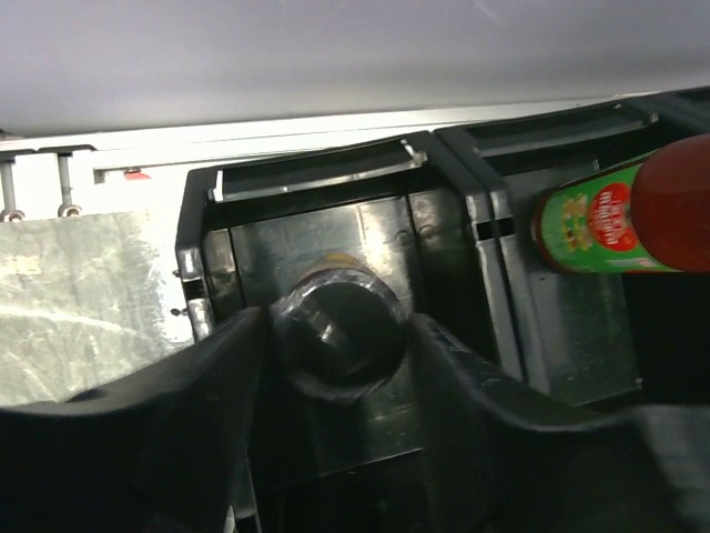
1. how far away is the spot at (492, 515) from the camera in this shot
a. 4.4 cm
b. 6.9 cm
b
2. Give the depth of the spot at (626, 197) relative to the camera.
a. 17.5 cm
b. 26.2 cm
a
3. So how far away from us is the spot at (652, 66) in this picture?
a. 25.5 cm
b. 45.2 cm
a
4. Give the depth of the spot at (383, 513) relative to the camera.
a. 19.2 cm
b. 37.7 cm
a
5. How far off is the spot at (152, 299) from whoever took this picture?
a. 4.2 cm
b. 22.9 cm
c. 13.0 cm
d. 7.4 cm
b
